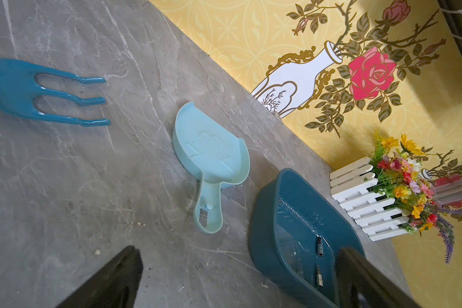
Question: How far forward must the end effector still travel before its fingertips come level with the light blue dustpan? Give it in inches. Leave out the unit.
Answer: 9.4

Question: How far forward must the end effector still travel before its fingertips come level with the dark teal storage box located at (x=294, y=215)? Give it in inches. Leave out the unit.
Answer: 9.6

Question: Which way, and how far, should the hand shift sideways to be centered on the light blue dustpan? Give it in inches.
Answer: 1.5 left

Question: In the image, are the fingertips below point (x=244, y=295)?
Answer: no

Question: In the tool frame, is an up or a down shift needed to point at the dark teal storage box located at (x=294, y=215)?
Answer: down

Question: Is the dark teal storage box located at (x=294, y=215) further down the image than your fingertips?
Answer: no

